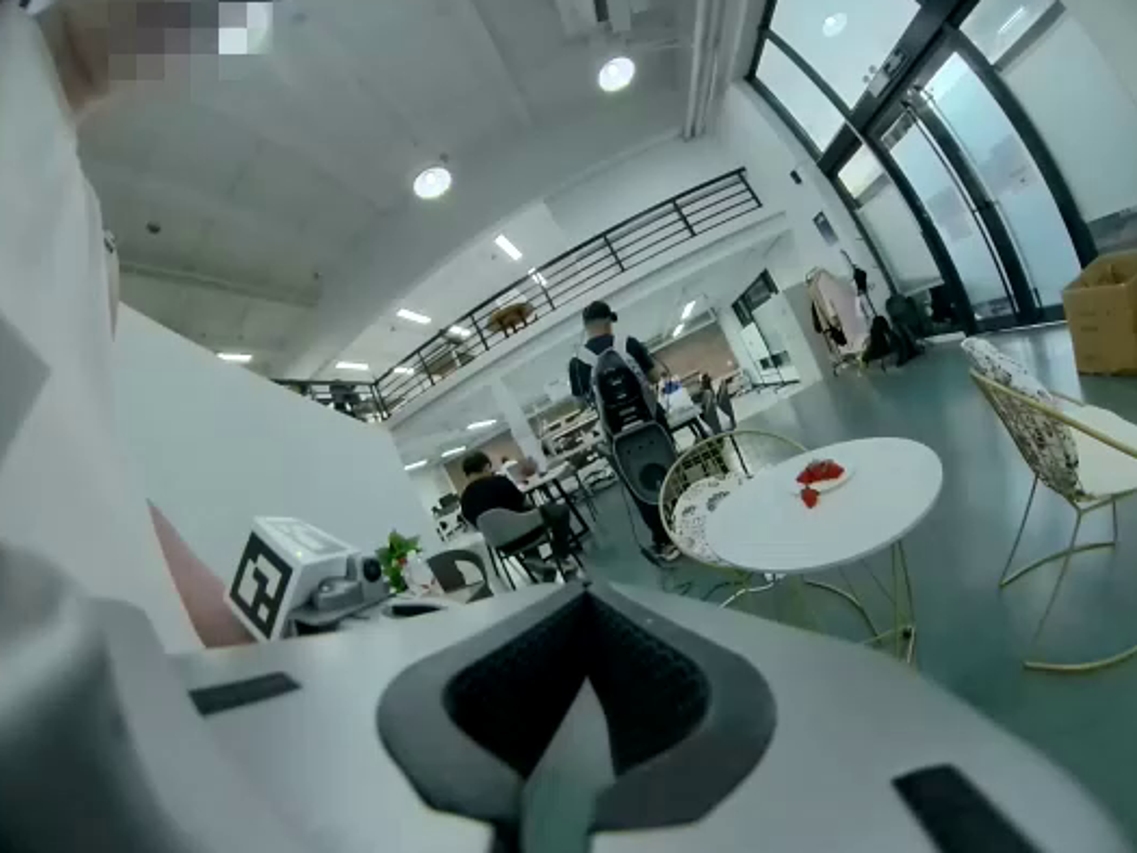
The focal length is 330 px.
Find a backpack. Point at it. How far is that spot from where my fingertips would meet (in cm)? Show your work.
Where the fingertips would meet: pixel (573, 581), depth ≈ 10.7 cm
Backpack: pixel (622, 392), depth ≈ 177.8 cm
Forward = object depth − fingertip depth = 177.8 − 10.7 = 167.1 cm
Right of the fingertips ≈ 16.5 cm
Down from the fingertips ≈ -24.4 cm
Straight-line distance = √(forward² + right² + down²) = √(167.1² + 16.5² + (-24.4)²) = 169.7 cm
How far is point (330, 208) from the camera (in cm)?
373.4
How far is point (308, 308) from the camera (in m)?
5.090
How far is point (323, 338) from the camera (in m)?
5.687
